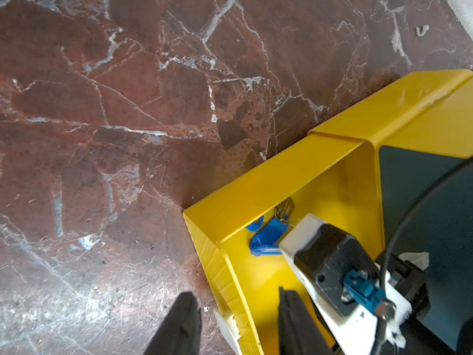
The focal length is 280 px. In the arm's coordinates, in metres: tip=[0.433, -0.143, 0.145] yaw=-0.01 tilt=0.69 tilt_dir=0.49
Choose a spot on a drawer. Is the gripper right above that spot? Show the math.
Drawer: at (229, 227)
Where the gripper would land: (130, 197)
Offset right in the image ≈ 0.047 m
Offset up in the image ≈ -0.014 m
Image right, in the arm's axes = (cos(yaw), sin(yaw)) = (cos(-0.01), sin(-0.01)) = (1.000, -0.010)
Image up, in the arm's axes = (-sin(yaw), cos(yaw)) = (0.010, 1.000)
Move = offset right * image right + offset up * image up = 0.047 * (1.000, -0.010) + (-0.014) * (0.010, 1.000) = (0.047, -0.014) m
New position = tip + move = (0.433, -0.143) + (0.047, -0.014) = (0.480, -0.157) m
Length of the move = sqrt(0.047^2 + (-0.014)^2) = 0.049 m
Lined up (within 0.02 m)? 0.049 >= 0.02, so no
